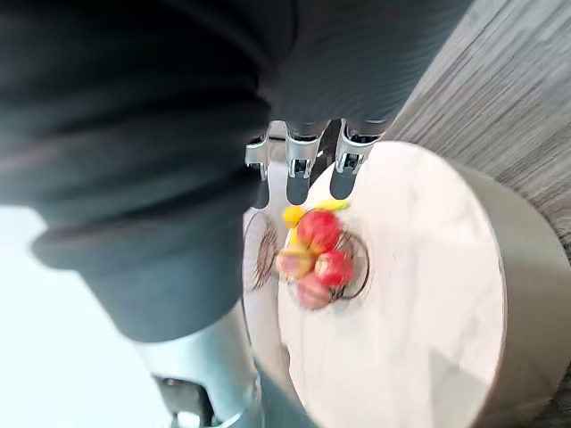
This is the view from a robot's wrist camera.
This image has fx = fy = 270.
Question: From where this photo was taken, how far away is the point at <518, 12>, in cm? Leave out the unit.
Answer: 55.5

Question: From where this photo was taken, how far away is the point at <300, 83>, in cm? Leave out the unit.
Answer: 6.8

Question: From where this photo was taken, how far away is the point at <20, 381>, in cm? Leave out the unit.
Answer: 55.2

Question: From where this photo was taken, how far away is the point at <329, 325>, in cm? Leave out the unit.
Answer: 57.4

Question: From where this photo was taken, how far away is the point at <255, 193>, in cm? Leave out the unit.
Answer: 6.8

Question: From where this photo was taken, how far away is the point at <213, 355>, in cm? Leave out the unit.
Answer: 7.1

